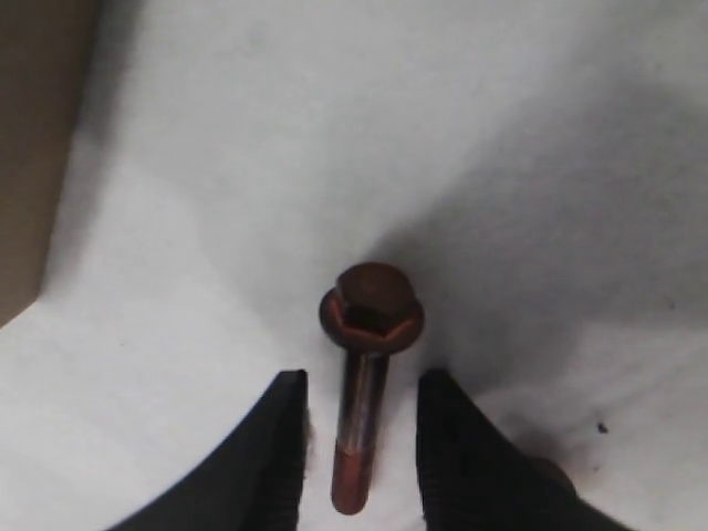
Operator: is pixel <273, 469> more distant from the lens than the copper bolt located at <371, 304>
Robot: no
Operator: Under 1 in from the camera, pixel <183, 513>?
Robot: no
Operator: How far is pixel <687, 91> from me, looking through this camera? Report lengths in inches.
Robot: 3.1 in
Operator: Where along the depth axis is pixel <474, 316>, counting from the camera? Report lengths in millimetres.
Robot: 107 mm
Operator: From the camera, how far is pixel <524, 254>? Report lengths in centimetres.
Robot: 9.8 cm
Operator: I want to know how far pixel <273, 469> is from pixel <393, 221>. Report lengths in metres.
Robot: 0.049 m
